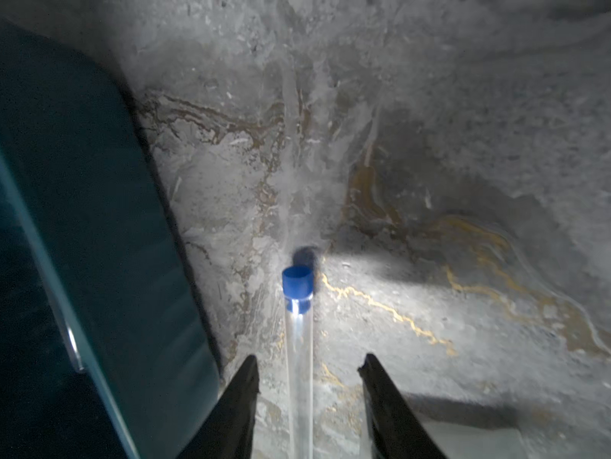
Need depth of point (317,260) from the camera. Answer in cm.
About 13.1 centimeters from the camera.
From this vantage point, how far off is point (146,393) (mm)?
I'd estimate 113 millimeters.
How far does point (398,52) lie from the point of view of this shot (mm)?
Roughly 97 millimeters.
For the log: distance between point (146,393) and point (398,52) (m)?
Estimated: 0.167 meters.
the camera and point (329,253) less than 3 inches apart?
No
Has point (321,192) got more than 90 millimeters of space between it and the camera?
Yes
